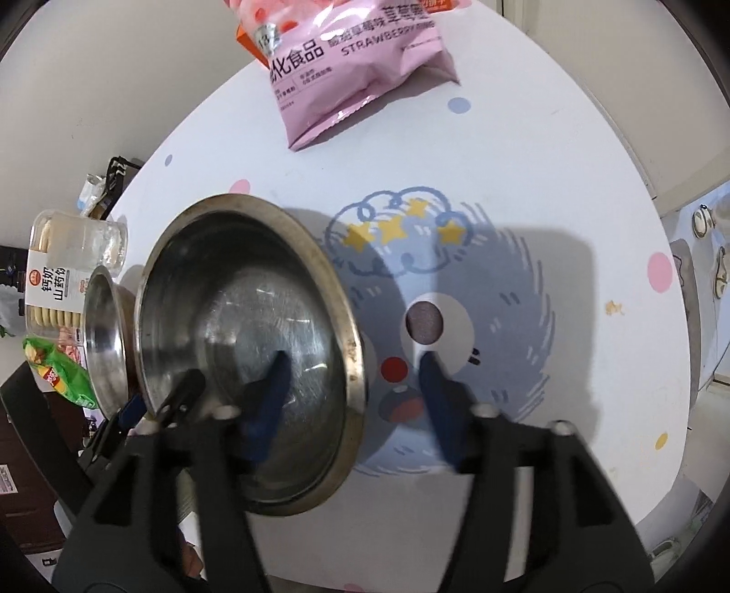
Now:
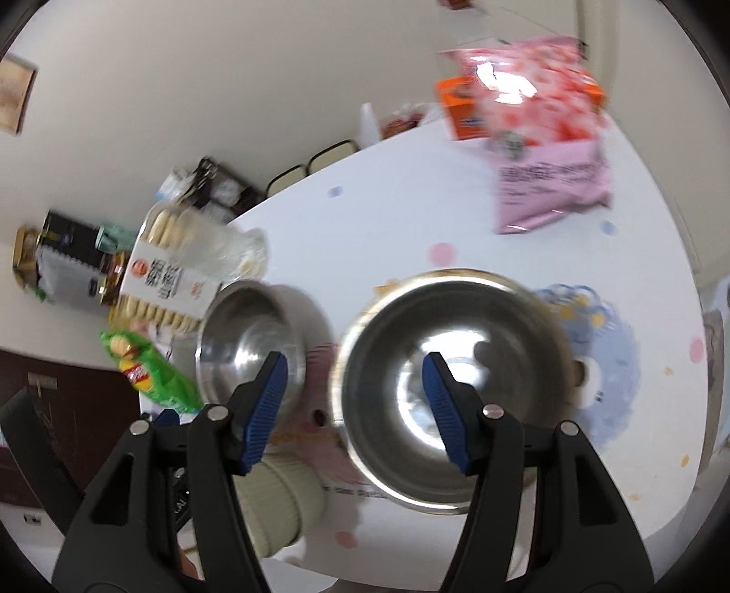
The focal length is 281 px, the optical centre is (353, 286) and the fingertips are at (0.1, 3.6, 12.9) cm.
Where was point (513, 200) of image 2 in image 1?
[286, 101]
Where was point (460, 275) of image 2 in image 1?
[204, 208]
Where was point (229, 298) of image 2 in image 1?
[94, 288]
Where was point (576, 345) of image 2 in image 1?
[414, 276]
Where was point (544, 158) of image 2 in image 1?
[304, 37]
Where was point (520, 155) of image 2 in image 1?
[278, 46]
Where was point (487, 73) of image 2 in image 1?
out of view
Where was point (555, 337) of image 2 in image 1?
[310, 265]
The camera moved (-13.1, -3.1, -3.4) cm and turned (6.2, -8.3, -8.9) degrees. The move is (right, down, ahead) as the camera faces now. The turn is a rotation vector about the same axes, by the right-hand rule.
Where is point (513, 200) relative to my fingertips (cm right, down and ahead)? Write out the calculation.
Same point in image 1: (286, 101)
Lens distortion: too large to triangulate
Depth ≈ 19.1 cm
Right of the camera ≈ 12.8 cm
Down from the camera ≈ -6.9 cm
Offset = (right, down, depth) - fingertips = (12.8, -6.9, 19.1) - (0.1, 3.6, 12.9) = (12.7, -10.5, 6.2) cm
Is that point where the fingertips would close? no
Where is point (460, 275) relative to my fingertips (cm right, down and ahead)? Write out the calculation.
Same point in image 1: (204, 208)
Lens distortion: too large to triangulate
Depth ≈ 18.4 cm
Right of the camera ≈ 7.4 cm
Down from the camera ≈ -0.7 cm
Offset = (right, down, depth) - fingertips = (7.4, -0.7, 18.4) - (0.1, 3.6, 12.9) = (7.3, -4.3, 5.5) cm
Is that point where the fingertips would close? no
